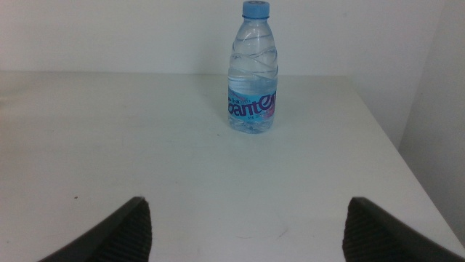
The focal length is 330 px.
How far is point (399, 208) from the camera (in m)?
0.336
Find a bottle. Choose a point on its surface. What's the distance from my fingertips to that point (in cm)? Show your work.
Where the fingertips would meet: pixel (250, 218), depth ≈ 11.9 cm
Bottle: pixel (252, 73), depth ≈ 41.2 cm
Forward = object depth − fingertip depth = 41.2 − 11.9 = 29.3 cm
Right of the fingertips ≈ 1.8 cm
Down from the fingertips ≈ -10.3 cm
Straight-line distance = √(forward² + right² + down²) = √(29.3² + 1.8² + (-10.3)²) = 31.1 cm
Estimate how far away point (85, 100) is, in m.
0.544
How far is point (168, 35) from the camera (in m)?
0.610
